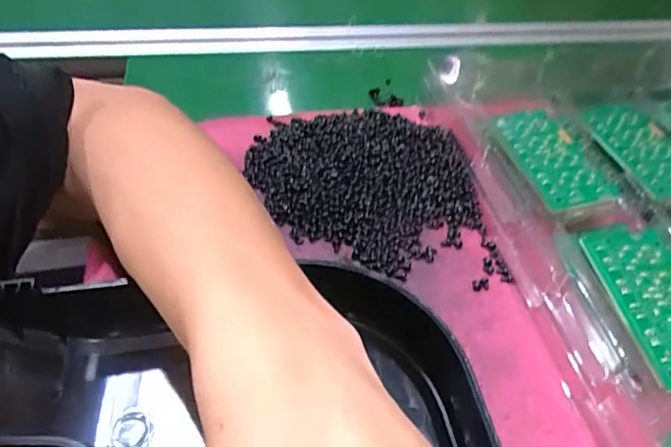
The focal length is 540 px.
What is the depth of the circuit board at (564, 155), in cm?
34.7
